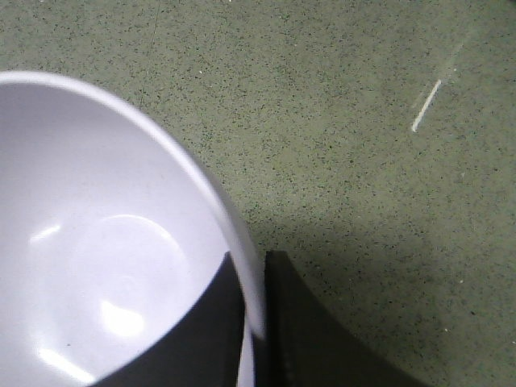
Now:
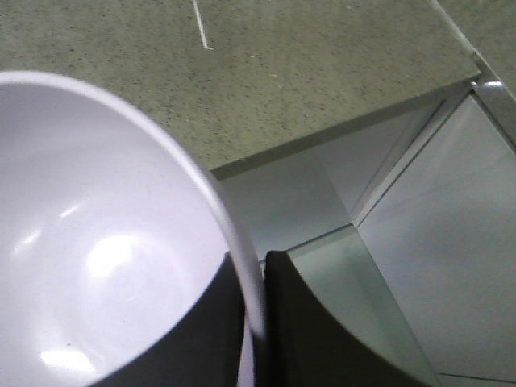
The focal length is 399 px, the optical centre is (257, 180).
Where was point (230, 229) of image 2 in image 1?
moved
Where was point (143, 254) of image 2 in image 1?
moved
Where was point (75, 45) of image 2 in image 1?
[355, 156]
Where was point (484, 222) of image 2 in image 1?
out of view
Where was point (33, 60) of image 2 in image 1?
[306, 157]
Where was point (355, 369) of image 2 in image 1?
on the gripper
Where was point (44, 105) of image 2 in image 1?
moved
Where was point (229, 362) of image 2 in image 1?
on the gripper
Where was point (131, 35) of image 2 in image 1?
[422, 167]
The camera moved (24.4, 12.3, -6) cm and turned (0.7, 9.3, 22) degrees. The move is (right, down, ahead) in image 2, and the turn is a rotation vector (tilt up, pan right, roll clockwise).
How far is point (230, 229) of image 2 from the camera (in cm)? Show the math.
In image 1: it moved, so can't triangulate
Depth ≈ 9.4 cm
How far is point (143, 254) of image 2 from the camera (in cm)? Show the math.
In image 1: it moved, so can't triangulate
Depth ≈ 14.8 cm
